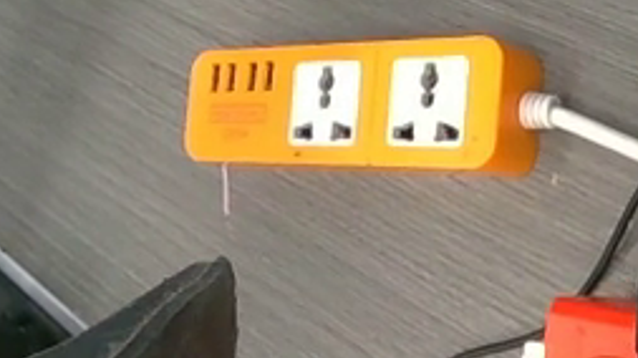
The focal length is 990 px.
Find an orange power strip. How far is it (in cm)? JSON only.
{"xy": [419, 102], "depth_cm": 36.9}
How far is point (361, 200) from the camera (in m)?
0.417
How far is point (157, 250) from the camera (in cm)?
48.1
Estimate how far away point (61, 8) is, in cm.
54.2
